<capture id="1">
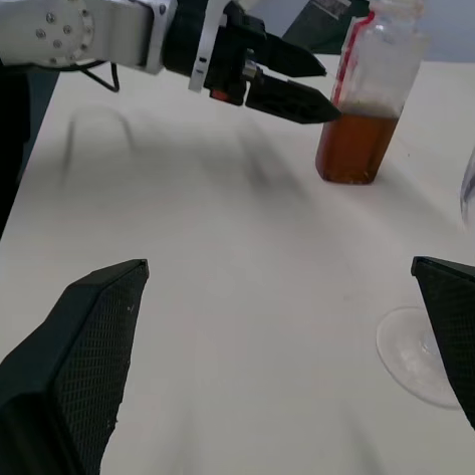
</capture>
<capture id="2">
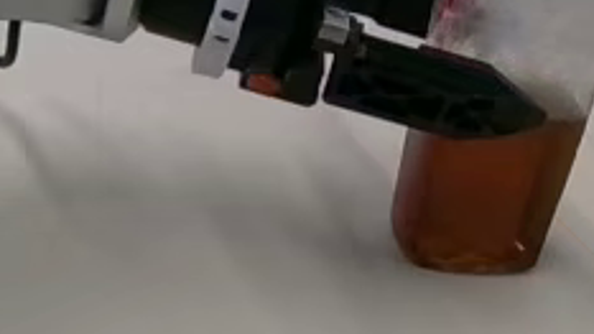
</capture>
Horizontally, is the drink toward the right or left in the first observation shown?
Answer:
right
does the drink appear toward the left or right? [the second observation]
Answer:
right
